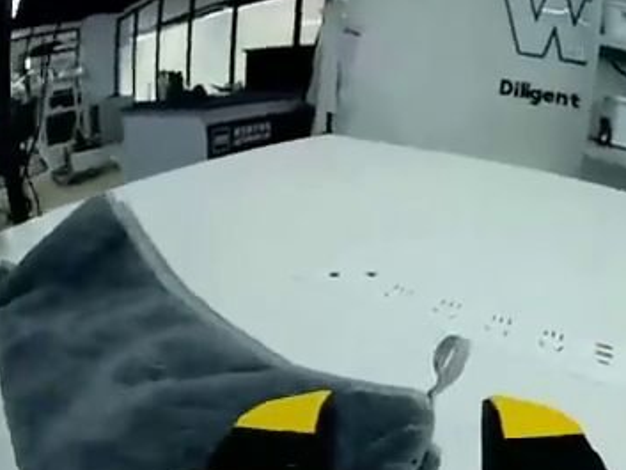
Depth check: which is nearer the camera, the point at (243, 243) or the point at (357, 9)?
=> the point at (243, 243)
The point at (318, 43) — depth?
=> 7.6 feet
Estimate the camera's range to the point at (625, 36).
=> 3.8 feet
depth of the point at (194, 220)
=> 1.5 feet
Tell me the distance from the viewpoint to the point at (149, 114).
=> 7.5 feet
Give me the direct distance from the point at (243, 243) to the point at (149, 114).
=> 7.5 feet
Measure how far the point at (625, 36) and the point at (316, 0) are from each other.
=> 9.6 feet
